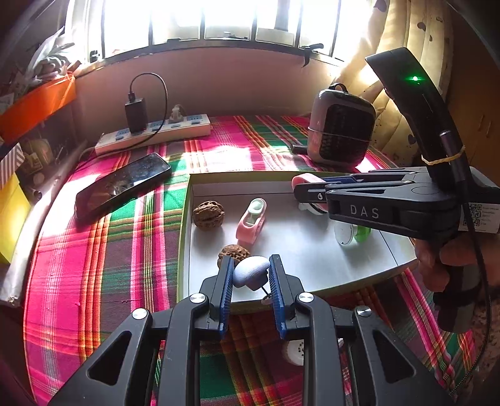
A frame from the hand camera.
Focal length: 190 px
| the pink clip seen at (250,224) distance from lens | 7 inches. |
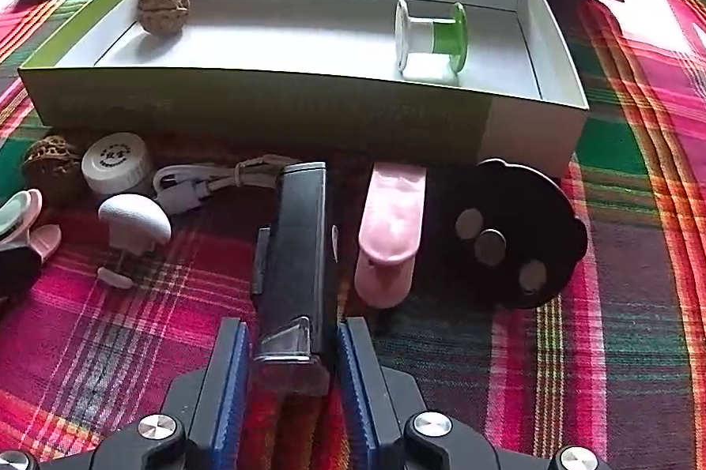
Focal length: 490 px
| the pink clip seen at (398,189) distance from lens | 6 inches. |
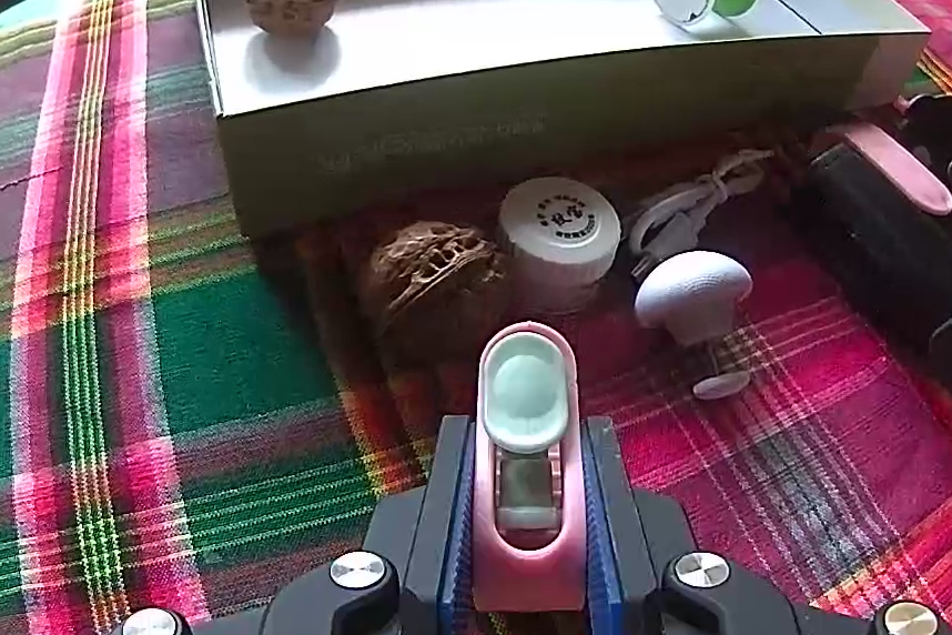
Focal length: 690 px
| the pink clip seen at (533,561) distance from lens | 4 inches. |
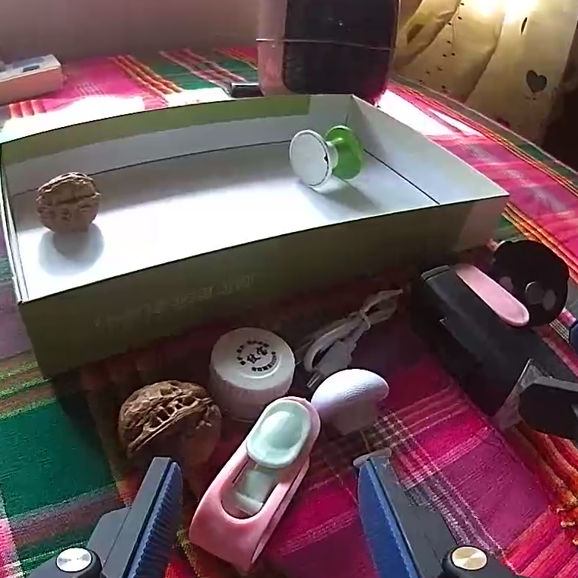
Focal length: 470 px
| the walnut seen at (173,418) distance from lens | 5 inches. |
